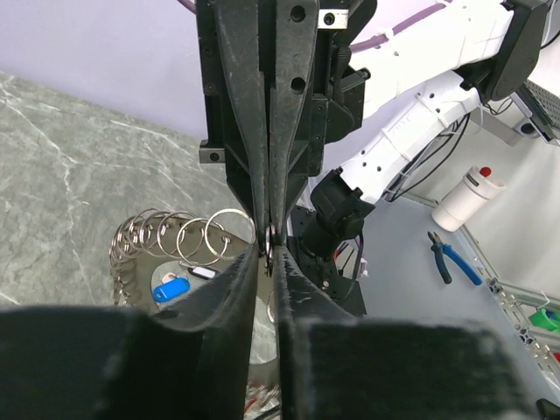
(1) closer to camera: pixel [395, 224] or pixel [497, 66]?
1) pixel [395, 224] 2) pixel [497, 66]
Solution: 2
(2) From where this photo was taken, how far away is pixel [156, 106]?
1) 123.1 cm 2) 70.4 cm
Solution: 2
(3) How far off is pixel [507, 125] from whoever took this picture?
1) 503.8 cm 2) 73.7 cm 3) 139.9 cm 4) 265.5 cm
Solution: 2
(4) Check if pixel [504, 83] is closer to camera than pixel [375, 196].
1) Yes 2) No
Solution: 1
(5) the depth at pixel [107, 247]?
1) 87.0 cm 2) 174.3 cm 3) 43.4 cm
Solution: 3
